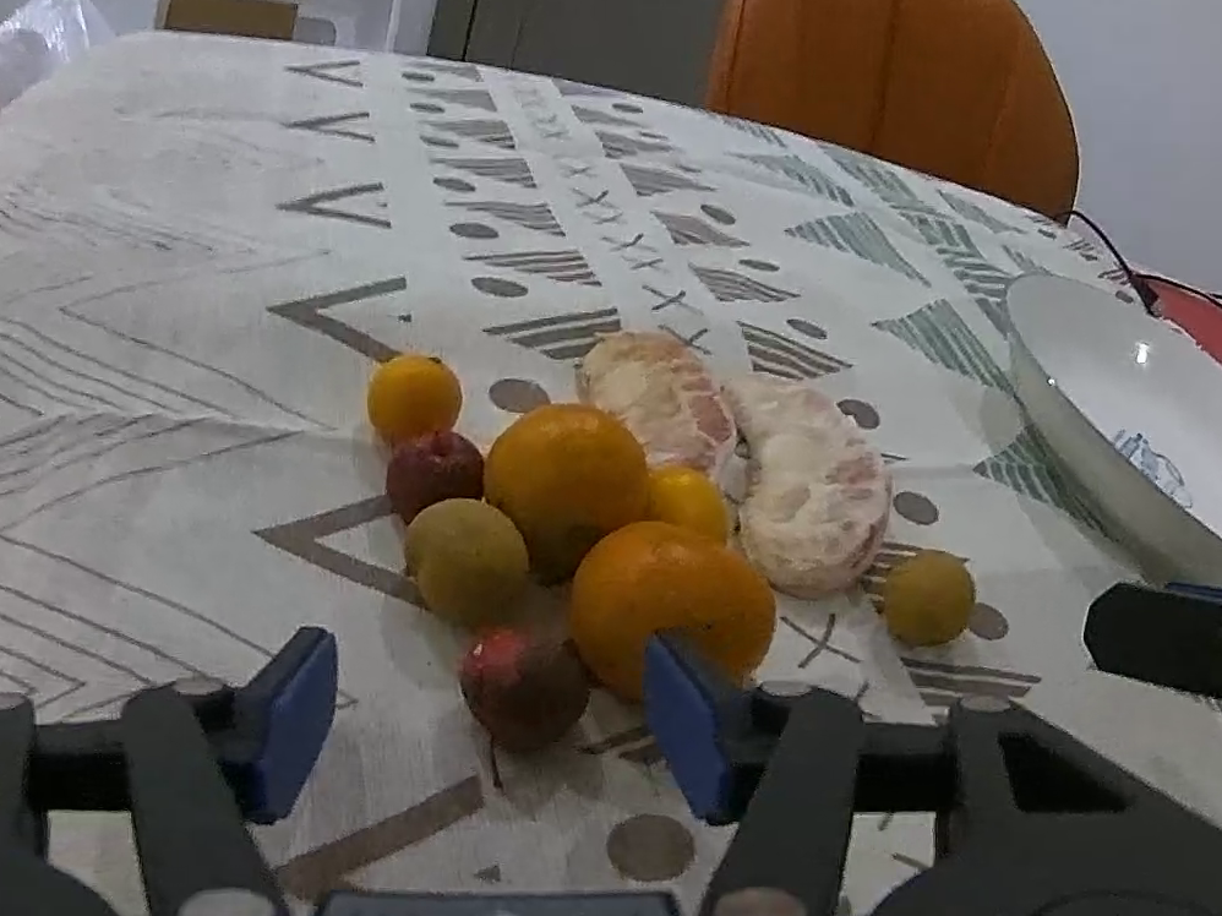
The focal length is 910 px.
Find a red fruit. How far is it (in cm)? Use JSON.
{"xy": [432, 467], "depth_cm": 21.1}
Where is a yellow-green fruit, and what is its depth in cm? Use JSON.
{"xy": [467, 561], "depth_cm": 18.8}
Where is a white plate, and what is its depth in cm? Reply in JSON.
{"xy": [1201, 478], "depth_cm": 33.0}
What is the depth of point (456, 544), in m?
0.189
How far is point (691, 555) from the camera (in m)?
0.180
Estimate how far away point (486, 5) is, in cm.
157.7
